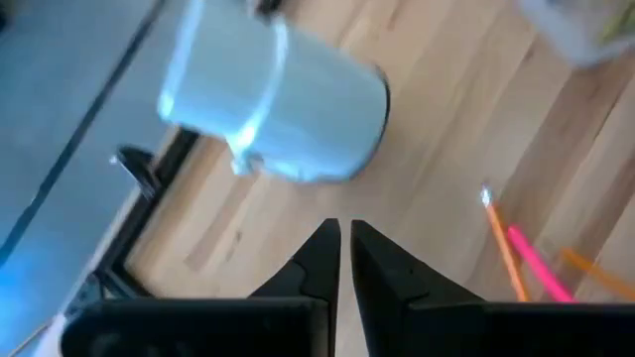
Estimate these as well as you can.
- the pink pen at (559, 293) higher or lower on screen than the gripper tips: lower
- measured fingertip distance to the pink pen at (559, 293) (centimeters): 26
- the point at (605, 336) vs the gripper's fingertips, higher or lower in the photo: lower
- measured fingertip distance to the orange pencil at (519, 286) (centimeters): 24
